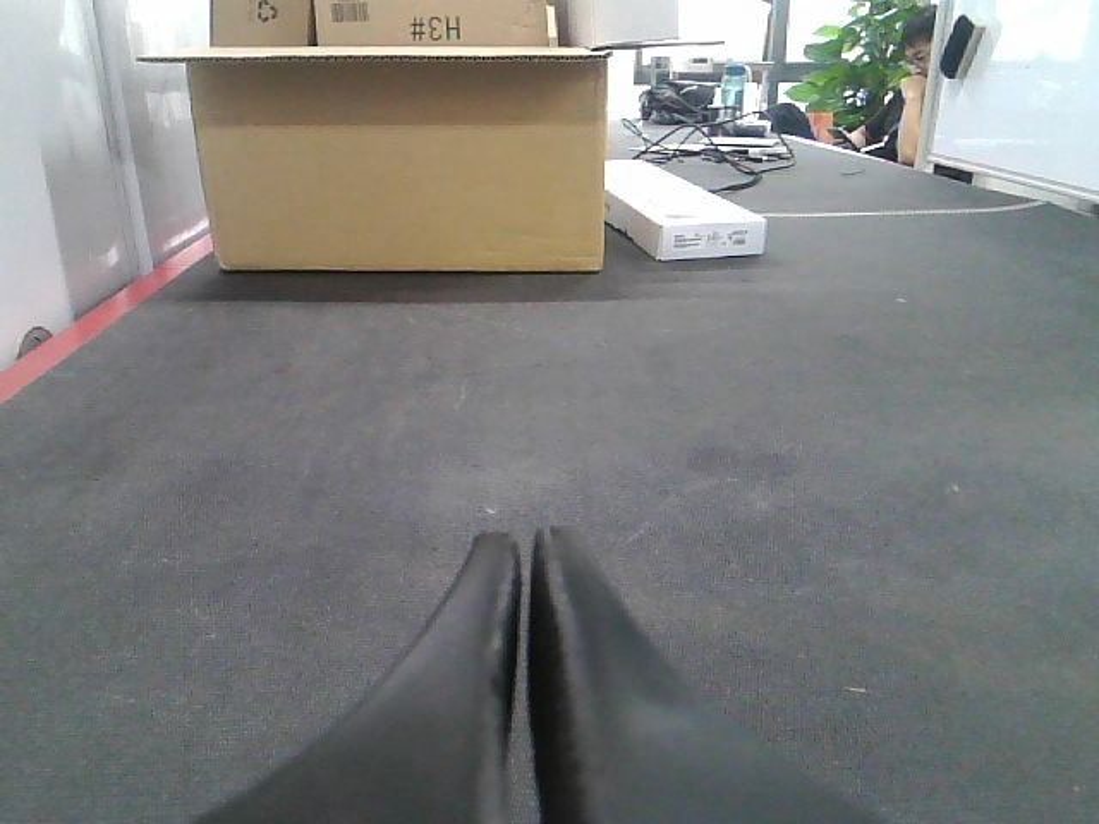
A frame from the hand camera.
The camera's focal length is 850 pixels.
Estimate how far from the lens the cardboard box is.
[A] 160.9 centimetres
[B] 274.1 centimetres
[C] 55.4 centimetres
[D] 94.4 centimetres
[D]
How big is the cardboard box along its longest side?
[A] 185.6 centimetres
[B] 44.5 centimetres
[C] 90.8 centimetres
[B]
